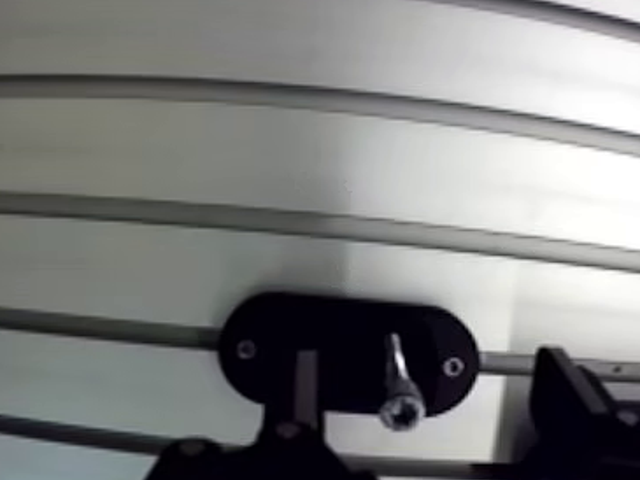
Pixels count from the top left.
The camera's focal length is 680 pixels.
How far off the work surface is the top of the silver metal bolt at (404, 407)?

It reaches 0.054 m.

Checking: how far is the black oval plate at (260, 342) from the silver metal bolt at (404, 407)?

Close to 0.064 m.

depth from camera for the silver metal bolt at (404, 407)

Depth: 0.226 m.

